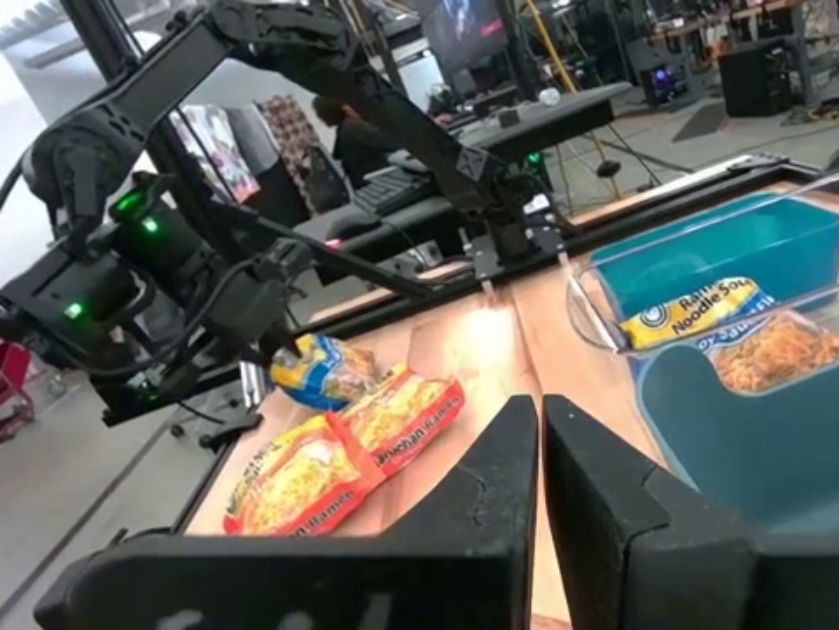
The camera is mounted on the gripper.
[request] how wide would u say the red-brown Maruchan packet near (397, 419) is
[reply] Probably around 0.081 m.
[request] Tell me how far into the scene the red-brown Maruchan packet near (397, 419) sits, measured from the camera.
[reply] Estimated at 0.460 m.
